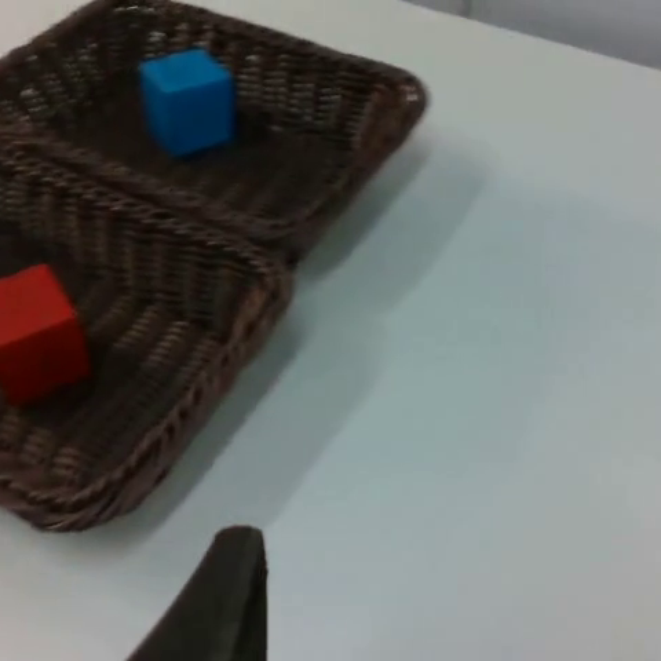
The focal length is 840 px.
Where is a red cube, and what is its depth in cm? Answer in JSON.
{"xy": [28, 331], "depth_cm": 44.4}
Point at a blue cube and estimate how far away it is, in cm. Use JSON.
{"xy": [187, 99], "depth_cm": 58.4}
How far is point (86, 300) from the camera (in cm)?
53.1
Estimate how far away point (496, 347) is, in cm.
50.8
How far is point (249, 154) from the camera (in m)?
0.62
